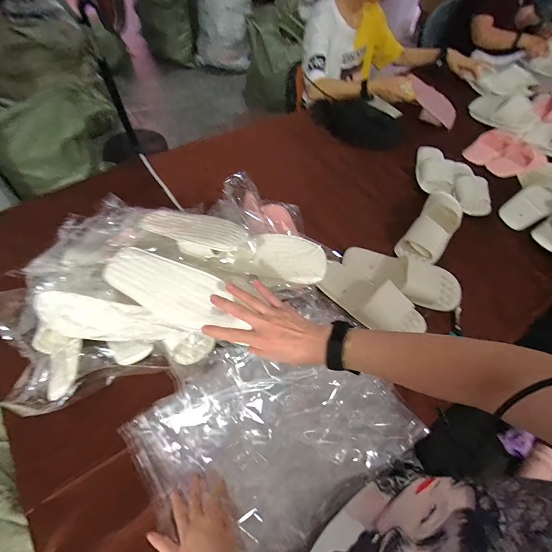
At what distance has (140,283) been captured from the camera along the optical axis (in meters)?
0.51

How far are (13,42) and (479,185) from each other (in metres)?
2.52

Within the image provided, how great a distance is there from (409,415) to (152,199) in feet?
3.14

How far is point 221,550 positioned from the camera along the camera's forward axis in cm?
37.0

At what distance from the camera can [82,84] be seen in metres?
1.43

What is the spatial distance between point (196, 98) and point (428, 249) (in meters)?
1.96

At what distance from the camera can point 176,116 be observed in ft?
6.98

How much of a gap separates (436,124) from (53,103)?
1.63m

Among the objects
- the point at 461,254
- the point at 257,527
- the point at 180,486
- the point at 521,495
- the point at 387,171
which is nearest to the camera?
the point at 521,495

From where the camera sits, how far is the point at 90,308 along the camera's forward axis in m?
0.49

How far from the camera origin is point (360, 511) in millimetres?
355

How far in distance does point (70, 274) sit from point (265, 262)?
1.122ft

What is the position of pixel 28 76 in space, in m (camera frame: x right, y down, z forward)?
(-1.511, -1.220, 1.834)

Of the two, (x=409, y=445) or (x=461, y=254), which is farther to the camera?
(x=461, y=254)

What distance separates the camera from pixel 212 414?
1.747ft

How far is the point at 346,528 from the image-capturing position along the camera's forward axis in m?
0.33

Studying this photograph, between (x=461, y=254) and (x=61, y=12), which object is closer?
(x=461, y=254)

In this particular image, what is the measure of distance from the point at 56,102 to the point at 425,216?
5.354 ft

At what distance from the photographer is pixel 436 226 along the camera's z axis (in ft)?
2.59

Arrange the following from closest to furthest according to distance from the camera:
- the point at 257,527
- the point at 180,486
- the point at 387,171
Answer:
1. the point at 257,527
2. the point at 180,486
3. the point at 387,171

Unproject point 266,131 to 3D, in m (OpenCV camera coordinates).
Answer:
(-0.028, -0.408, 0.848)

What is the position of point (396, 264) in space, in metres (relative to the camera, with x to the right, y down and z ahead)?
(0.296, -0.027, 0.735)

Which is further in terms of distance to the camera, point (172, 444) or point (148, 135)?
point (148, 135)
